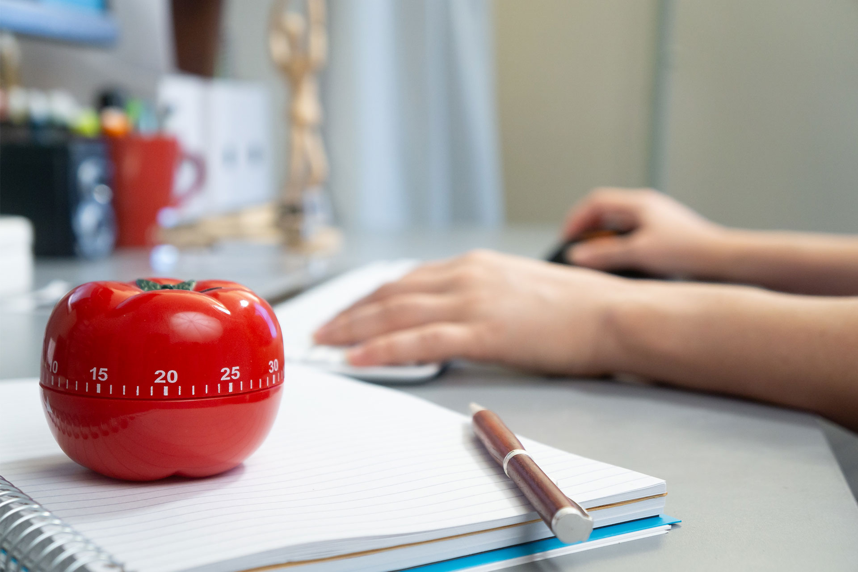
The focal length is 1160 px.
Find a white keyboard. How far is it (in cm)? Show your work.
Position in the image: (327, 308)
Opposite edges: (275, 306), (440, 364)
Apparent size = √((440 − 275)² + (364 − 306)²) = 175 px
Real size ≈ 9.6 cm
Depth = focal length × real size ÷ apparent size = 1160 × 9.6 ÷ 175 = 63.6 cm
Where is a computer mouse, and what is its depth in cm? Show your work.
Position in the image: (590, 236)
Opposite edges: (558, 244), (661, 277)
Apparent size = √((661 − 558)² + (277 − 244)²) = 108 px
Real size ≈ 7.3 cm
Depth = focal length × real size ÷ apparent size = 1160 × 7.3 ÷ 108 = 78.4 cm
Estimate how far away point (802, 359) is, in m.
0.522
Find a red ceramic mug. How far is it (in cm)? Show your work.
Position in the image: (148, 184)
Opposite edges: (130, 245), (161, 136)
Apparent size = √((161 − 130)² + (245 − 136)²) = 113 px
Real size ≈ 9.0 cm
Depth = focal length × real size ÷ apparent size = 1160 × 9.0 ÷ 113 = 92.4 cm
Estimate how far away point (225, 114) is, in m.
1.149
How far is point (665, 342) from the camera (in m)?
0.553
